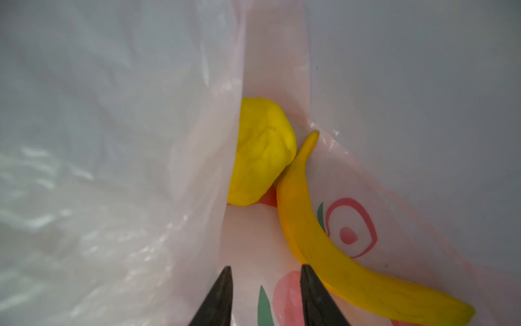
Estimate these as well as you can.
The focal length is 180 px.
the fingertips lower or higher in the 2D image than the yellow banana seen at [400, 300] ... Higher.
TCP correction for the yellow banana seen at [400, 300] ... 5 inches right; 3 inches down.
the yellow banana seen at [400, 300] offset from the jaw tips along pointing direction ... 1 inch.
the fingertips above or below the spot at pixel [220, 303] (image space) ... Above.
